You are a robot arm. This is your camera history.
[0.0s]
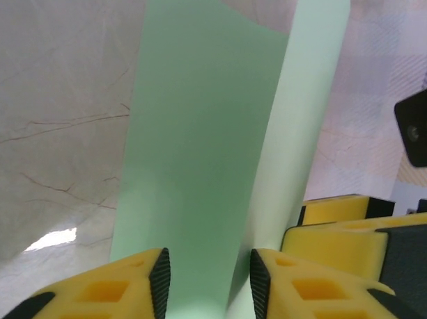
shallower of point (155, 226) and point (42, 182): Point (42, 182).
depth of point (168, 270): 8.5cm.
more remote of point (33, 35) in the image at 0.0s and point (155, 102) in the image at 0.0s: Point (155, 102) in the image at 0.0s.
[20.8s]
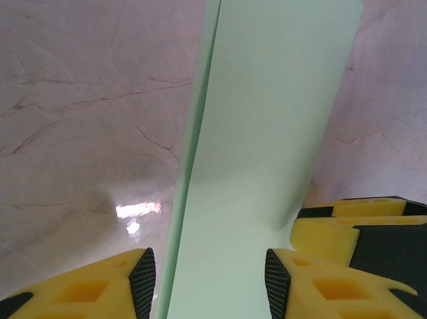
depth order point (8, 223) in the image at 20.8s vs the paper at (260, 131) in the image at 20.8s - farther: The paper at (260, 131) in the image at 20.8s.
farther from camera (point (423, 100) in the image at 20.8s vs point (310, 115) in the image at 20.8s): Point (423, 100) in the image at 20.8s.
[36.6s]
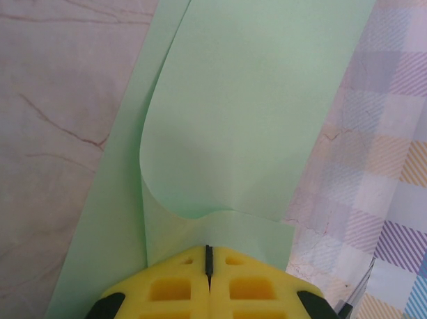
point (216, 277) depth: 6.9cm.
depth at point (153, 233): 7.4cm.
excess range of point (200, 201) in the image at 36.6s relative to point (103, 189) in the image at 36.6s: 2.6cm.
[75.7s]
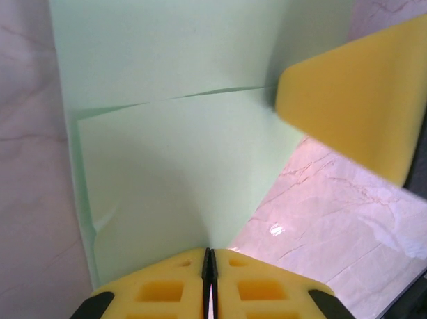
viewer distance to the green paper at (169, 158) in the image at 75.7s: 7.5cm.
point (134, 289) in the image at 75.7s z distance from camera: 6.4cm.
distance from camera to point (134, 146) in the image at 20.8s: 9.5cm.
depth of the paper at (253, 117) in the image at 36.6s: 9.4cm.
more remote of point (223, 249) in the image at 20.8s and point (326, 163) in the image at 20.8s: Point (326, 163) in the image at 20.8s.
